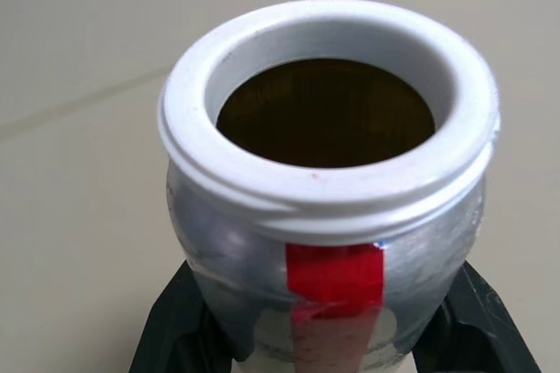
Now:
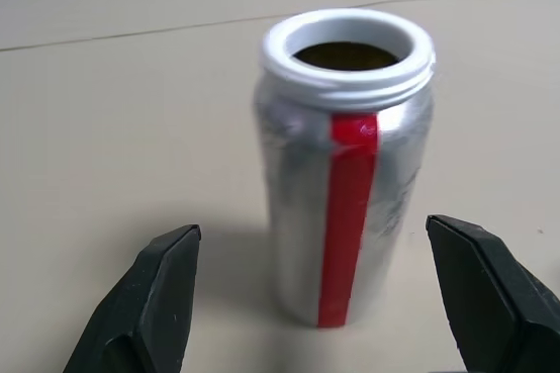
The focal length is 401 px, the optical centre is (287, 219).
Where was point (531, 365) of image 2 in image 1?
on the gripper
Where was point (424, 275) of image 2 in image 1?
hidden
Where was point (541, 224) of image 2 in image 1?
out of view
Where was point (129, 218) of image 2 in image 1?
hidden
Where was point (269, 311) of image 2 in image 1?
out of view
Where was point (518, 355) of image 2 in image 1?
on the gripper
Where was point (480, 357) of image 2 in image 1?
on the gripper
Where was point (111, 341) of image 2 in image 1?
on the gripper
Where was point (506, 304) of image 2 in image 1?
on the gripper
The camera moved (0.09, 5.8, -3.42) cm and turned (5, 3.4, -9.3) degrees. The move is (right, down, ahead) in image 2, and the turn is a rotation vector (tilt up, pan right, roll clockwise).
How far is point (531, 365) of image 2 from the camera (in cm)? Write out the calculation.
Same point in image 1: it moves with the camera, so can't triangulate
Depth ~ 7.8 cm
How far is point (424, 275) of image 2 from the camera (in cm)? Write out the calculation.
Same point in image 1: hidden, so can't triangulate
Depth ~ 20.0 cm
